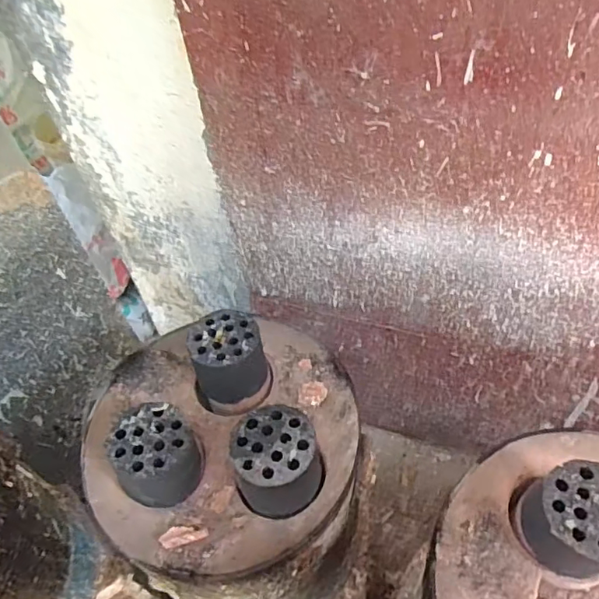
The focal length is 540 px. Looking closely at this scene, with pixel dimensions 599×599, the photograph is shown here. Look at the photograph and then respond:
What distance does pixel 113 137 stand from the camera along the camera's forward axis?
3.289 feet

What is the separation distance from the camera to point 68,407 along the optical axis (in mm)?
1316

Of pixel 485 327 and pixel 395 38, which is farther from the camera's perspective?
pixel 485 327

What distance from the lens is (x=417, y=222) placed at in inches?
35.35

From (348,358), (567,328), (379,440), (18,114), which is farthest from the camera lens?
(18,114)

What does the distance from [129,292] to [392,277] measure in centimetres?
89.3

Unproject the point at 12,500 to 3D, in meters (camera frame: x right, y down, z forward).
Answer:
(-0.399, 0.280, 0.752)

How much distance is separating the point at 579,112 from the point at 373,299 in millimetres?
519

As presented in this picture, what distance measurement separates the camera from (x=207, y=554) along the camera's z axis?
62.2 cm

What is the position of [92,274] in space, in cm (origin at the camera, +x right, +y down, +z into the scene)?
(-47.3, -5.6, 123.9)

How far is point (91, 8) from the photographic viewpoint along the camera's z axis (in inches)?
31.36

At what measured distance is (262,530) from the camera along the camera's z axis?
0.633 meters

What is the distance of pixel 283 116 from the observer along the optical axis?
0.827m

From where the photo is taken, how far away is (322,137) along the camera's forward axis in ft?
2.733

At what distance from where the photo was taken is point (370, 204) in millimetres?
902

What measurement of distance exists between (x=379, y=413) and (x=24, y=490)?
3.073 feet

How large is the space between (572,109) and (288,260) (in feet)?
1.881

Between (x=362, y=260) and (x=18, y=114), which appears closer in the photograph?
(x=362, y=260)

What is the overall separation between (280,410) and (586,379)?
73.0 cm

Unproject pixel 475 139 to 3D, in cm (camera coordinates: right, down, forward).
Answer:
(24.3, -22.1, 74.6)

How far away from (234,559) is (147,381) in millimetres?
289

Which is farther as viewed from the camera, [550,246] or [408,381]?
[408,381]

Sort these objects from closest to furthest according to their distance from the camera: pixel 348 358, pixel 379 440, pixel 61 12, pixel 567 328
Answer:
pixel 61 12, pixel 567 328, pixel 348 358, pixel 379 440
